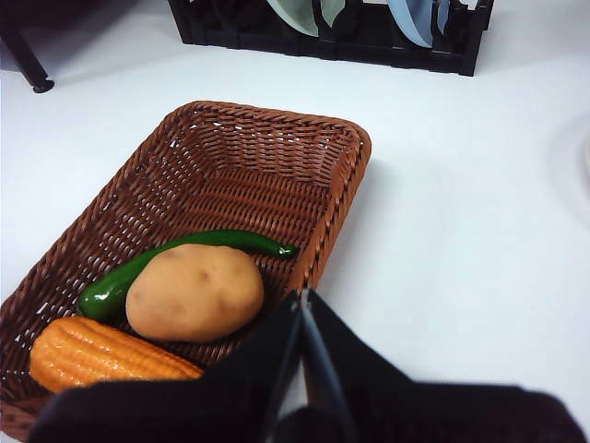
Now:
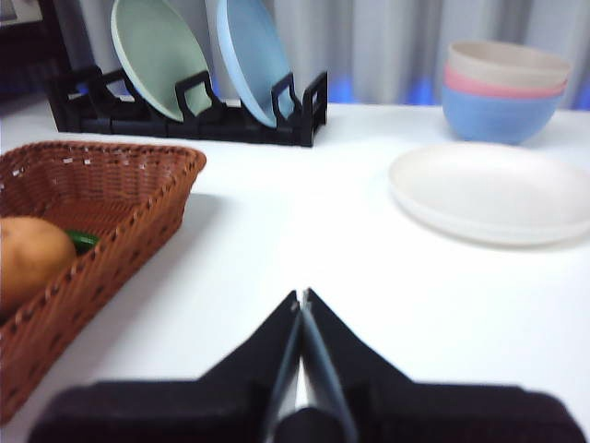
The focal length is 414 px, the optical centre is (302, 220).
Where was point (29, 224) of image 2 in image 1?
[220, 257]
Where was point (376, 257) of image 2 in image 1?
[565, 271]
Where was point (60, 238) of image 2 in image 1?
[248, 268]
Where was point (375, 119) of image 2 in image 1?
[554, 19]
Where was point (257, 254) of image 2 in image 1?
[424, 254]
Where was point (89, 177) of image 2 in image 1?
[241, 144]
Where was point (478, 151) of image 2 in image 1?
out of view
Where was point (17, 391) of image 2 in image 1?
hidden
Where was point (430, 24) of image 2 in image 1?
out of view
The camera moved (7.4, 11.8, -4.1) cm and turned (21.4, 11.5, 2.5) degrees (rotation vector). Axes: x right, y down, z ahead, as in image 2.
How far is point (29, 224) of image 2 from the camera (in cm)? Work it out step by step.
Same point in image 1: (220, 257)
Lens distortion: small
Without the rotation = (220, 257) rotated by (-21.4, -11.5, -2.5) degrees = (118, 442)
Disparity in y = 442 - 224 = 218 px
Pixels from centre = 442 - 220 = 222 px
Depth = (focal length * move down - pixels from centre * move ahead) / disparity = (414 * 11.8 - 222 * (-4.1)) / 218 = (4885.2 - (-910.2)) / 218 = 5795.4 / 218 = 26.6 cm
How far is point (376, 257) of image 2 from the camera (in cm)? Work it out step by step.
Same point in image 1: (565, 271)
Lens distortion: small
Without the rotation = (565, 271) rotated by (-21.4, -11.5, -2.5) degrees = (487, 419)
Disparity in y = 419 - 257 = 162 px
Pixels from centre = 419 - 220 = 199 px
Depth = (focal length * move down - pixels from centre * move ahead) / disparity = (414 * 11.8 - 199 * (-4.1)) / 162 = (4885.2 - (-815.9)) / 162 = 5701.1 / 162 = 35.2 cm
